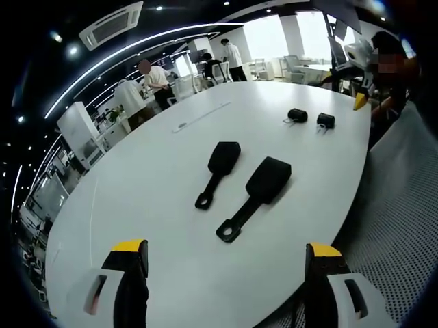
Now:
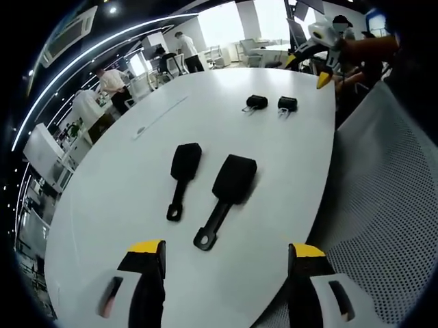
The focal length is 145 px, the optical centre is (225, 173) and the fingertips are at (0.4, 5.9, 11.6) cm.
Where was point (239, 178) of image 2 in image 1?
[273, 179]
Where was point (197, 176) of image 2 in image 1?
[233, 172]
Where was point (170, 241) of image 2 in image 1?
[193, 229]
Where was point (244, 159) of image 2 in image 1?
[281, 163]
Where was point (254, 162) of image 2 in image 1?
[290, 166]
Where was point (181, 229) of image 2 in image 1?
[207, 217]
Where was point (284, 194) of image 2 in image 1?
[313, 201]
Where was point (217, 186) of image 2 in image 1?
[250, 183]
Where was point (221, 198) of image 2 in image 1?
[252, 195]
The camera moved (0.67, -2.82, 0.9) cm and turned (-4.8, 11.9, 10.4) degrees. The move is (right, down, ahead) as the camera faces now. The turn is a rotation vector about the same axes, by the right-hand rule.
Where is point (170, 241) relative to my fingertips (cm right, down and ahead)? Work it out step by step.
Match in image 1: (193, 229)
Lens distortion: too large to triangulate
Estimated depth ≈ 21.0 cm
Right of the camera ≈ -9.0 cm
Down from the camera ≈ 11.2 cm
From the fingertips = (right, down, depth) - fingertips = (-9.0, 11.2, 21.0) - (0.4, 5.9, 11.6) = (-9.4, 5.3, 9.4) cm
If I closed now, would that point be between the fingertips? no
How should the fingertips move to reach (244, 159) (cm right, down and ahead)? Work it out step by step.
Match in image 1: (281, 163)
Lens distortion: too large to triangulate
Estimated depth ≈ 22.9 cm
Right of the camera = (x - centre x) × depth / focal length = (244 - 225) × 22.9 / 145 = 3.0 cm
Down from the camera = (y - centre y) × depth / focal length = (159 - 173) × 22.9 / 145 = -2.2 cm
From the fingertips = (right, down, depth) - fingertips = (3.0, -2.2, 22.9) - (0.4, 5.9, 11.6) = (2.6, -8.1, 11.3) cm
If I closed now, would that point be between the fingertips? no
